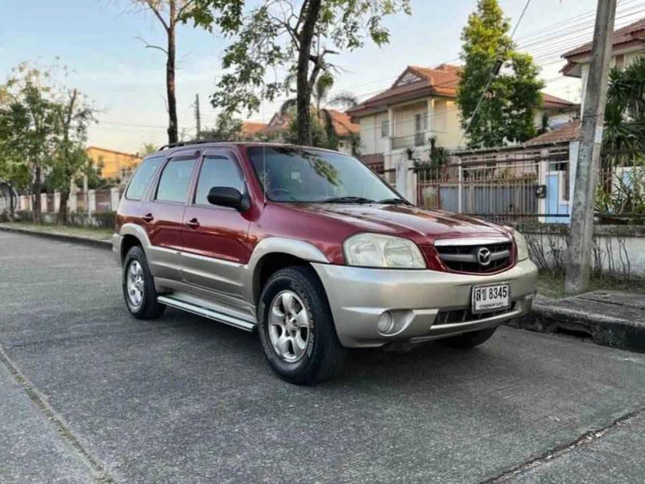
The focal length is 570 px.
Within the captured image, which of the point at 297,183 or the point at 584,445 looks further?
the point at 297,183

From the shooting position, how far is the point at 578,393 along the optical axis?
151 inches

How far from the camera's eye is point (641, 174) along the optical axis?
7164 millimetres

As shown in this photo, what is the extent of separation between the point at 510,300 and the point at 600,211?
4.42m

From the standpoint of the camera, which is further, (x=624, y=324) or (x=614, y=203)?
(x=614, y=203)

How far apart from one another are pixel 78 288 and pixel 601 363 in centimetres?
662

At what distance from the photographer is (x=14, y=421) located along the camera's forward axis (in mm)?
3301

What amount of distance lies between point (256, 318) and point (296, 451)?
147 centimetres

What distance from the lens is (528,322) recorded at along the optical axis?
19.3ft

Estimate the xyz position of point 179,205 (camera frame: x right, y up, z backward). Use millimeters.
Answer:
(-1298, 333, -5204)

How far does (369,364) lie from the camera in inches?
172

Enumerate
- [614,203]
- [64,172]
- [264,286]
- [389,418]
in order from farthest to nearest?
[64,172] > [614,203] > [264,286] > [389,418]

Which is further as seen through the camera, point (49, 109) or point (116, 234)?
point (49, 109)

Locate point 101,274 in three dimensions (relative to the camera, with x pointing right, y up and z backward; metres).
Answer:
(-3.73, -0.54, -9.68)

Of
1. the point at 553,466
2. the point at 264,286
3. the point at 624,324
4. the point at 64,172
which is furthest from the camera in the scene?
the point at 64,172

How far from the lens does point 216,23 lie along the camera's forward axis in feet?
34.1

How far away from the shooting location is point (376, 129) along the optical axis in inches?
1296

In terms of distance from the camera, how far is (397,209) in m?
4.41

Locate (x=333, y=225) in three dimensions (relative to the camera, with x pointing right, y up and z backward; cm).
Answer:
(7, 11, -371)

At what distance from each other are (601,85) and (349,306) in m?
4.55

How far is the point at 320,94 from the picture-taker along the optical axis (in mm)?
28453

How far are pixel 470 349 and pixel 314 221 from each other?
1935mm

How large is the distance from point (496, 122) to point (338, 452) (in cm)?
2405
